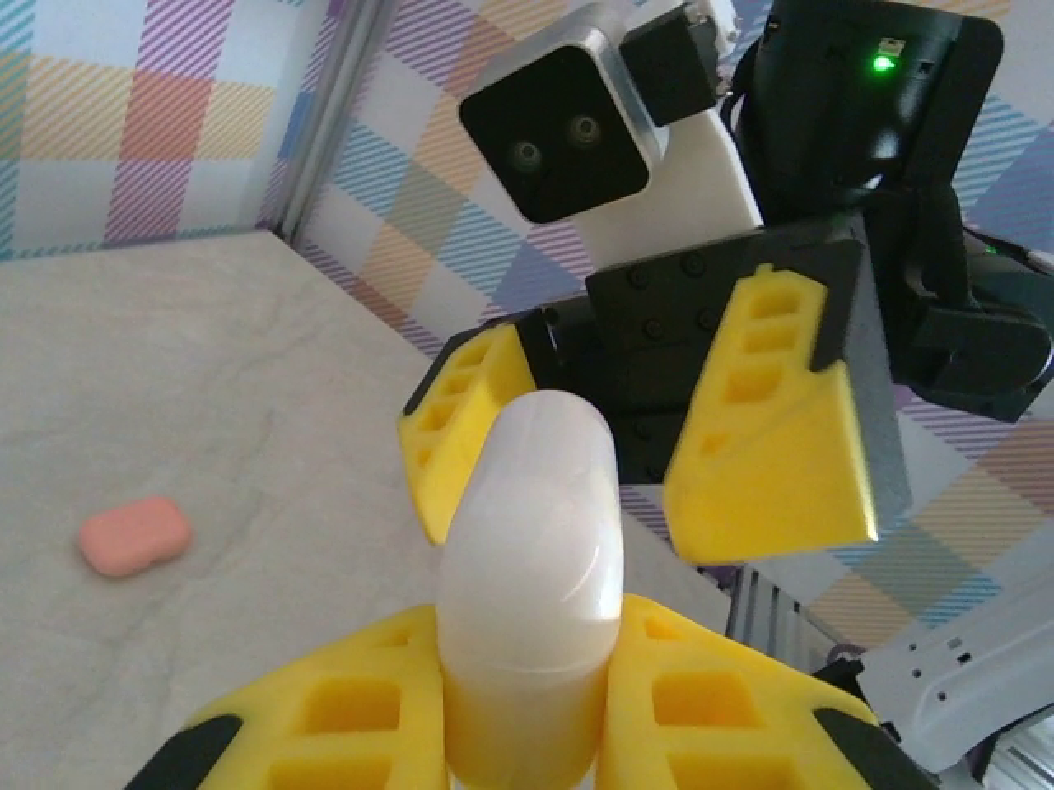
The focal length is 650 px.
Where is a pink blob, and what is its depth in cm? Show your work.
Position in the image: (132, 537)
Edges: (124, 506), (145, 570)
Apparent size = √((145 - 124)² + (570 - 506)²) = 67 px
Real size ≈ 4.3 cm
Depth = focal length × real size / apparent size = 650 × 4.3 / 67 = 41.7 cm
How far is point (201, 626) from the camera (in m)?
0.39
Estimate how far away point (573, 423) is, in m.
0.08
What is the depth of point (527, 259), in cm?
77.2
